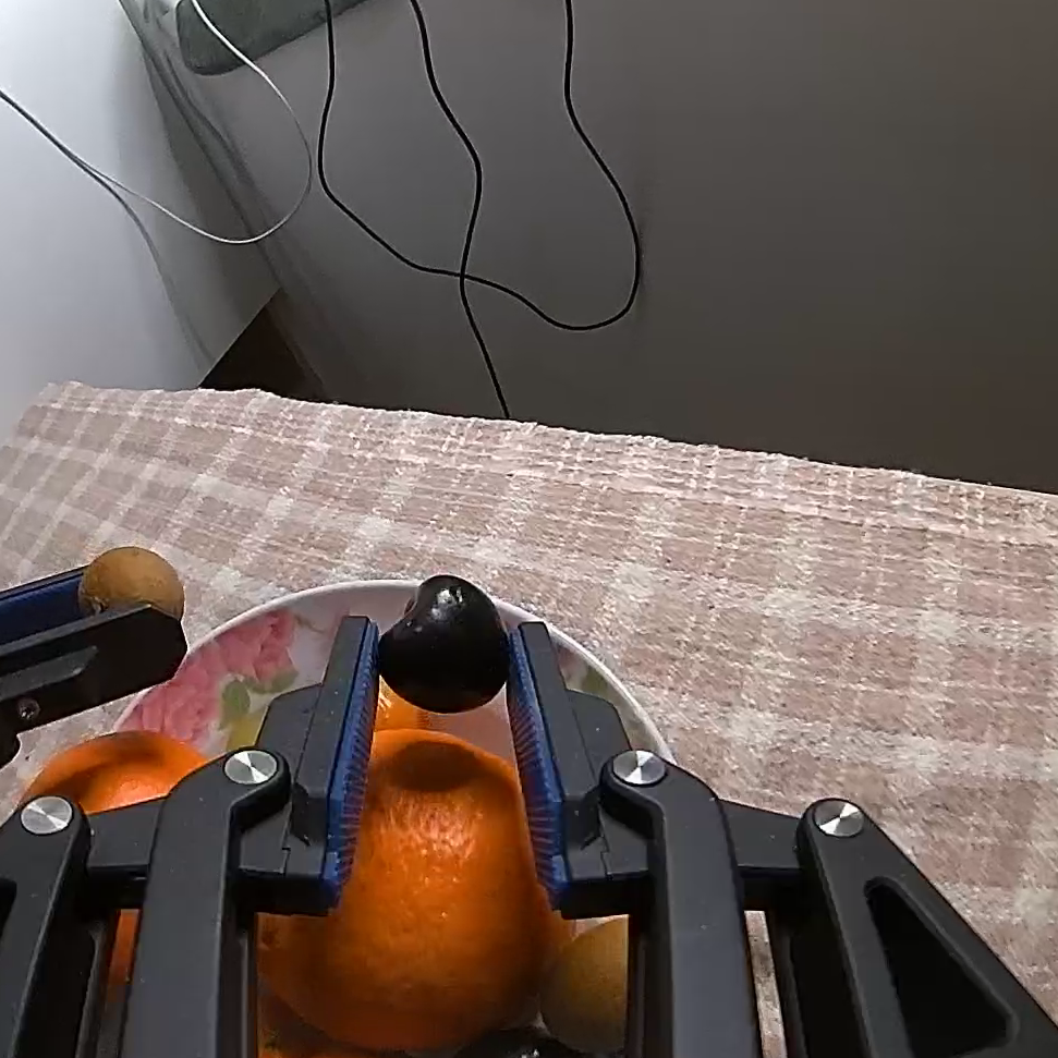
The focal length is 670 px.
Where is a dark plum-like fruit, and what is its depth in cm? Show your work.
Position in the image: (445, 655)
Opposite edges: (411, 703), (489, 599)
Apparent span = √((489 − 411)² + (703 − 599)²) = 130 px
True span ≈ 2.3 cm
Distance from the camera = focal length × true span / apparent span = 670 × 2.3 / 130 = 11.9 cm
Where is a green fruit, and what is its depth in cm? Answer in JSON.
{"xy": [584, 999], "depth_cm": 8.8}
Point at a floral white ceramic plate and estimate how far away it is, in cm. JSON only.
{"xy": [269, 649], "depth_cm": 19.1}
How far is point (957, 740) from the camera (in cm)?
12.5
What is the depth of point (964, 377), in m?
0.401
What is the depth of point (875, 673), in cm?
14.7
